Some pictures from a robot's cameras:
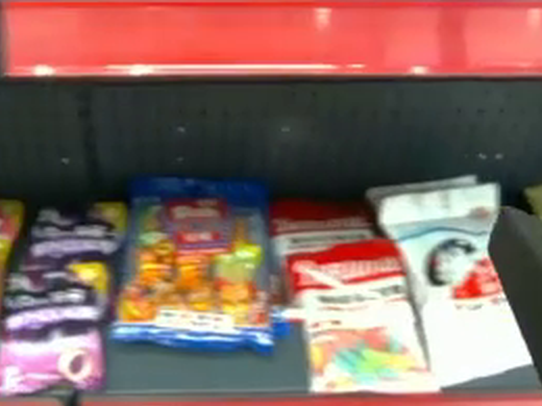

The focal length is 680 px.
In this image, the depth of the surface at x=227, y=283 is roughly 28.0 inches.
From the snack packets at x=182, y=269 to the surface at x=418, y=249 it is 10.0 inches.
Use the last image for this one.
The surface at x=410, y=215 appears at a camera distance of 30.8 inches.
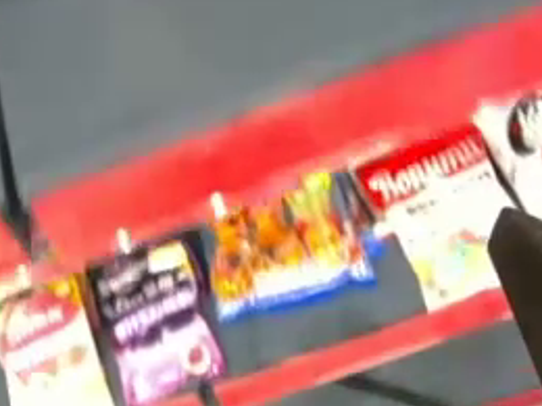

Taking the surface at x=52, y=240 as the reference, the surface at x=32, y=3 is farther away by 2.0 inches.
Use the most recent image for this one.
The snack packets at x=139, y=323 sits 27.5 inches from the camera.
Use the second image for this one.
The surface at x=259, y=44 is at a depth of 13.3 inches.
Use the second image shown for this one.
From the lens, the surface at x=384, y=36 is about 12.9 inches away.
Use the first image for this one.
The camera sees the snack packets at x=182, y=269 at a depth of 28.3 inches.
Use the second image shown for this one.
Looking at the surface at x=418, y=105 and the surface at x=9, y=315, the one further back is the surface at x=9, y=315.
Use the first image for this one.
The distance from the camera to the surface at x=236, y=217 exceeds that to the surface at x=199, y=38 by 15.9 inches.
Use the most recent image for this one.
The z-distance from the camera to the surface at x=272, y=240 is 27.7 inches.
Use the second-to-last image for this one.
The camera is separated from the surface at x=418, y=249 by 29.8 inches.
